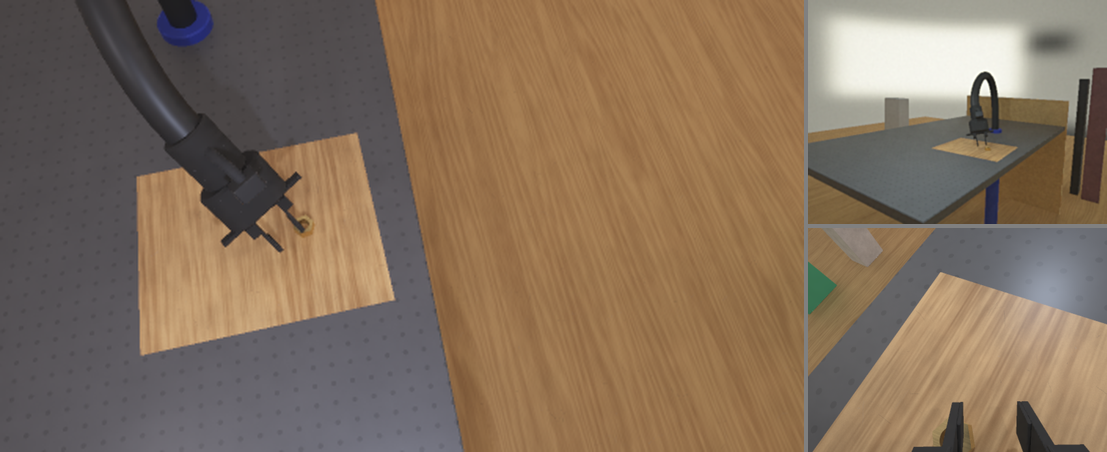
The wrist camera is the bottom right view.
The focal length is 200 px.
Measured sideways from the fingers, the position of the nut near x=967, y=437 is 14 millimeters left.
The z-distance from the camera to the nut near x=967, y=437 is 131 millimeters.
